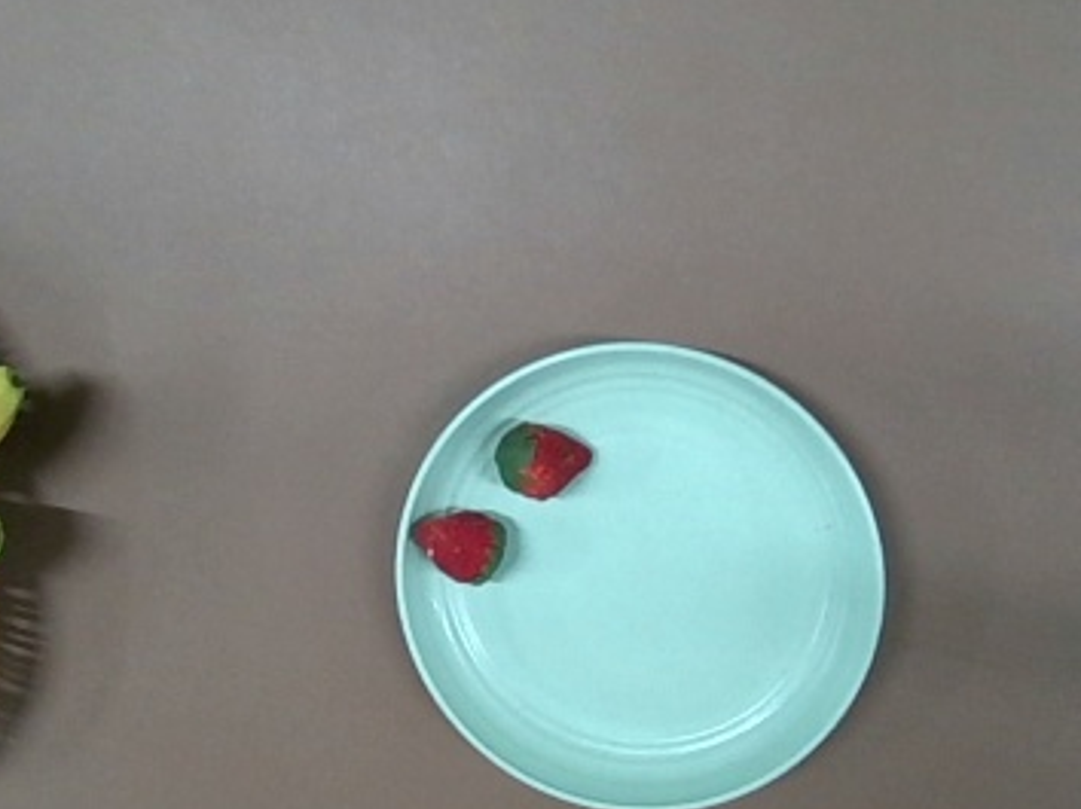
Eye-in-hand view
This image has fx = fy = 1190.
Input: how far between the mint-green plate located at (670,639) and the red strawberry located at (538,459)
A. 0.04 m
B. 0.03 m
C. 0.10 m
D. 0.07 m
Output: C.
Input: Check whether the width of the red strawberry located at (538,459) is under 0.07 m.
A. No
B. Yes
Output: B.
Input: the depth at the mint-green plate located at (670,639)?
A. 0.50 m
B. 1.06 m
Output: A.
Input: Guess how far the red strawberry located at (538,459) is from the lens.
A. 0.90 m
B. 0.47 m
Output: B.
